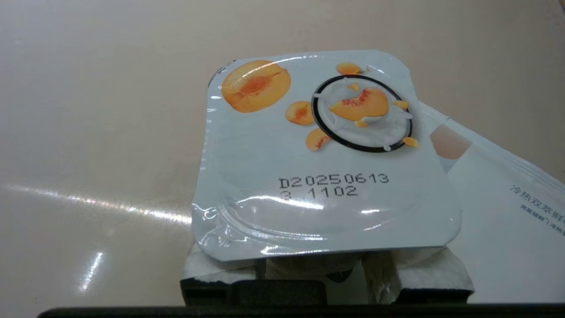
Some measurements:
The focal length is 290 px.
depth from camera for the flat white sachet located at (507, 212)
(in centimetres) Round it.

12 cm.

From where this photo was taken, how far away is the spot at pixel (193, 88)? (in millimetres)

151 mm.

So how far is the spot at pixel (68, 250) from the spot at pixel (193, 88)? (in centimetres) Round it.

9 cm.

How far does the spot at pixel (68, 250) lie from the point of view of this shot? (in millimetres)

113 mm.

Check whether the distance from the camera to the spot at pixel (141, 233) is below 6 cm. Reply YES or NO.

NO.

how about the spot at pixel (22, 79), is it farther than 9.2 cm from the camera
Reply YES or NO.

YES.

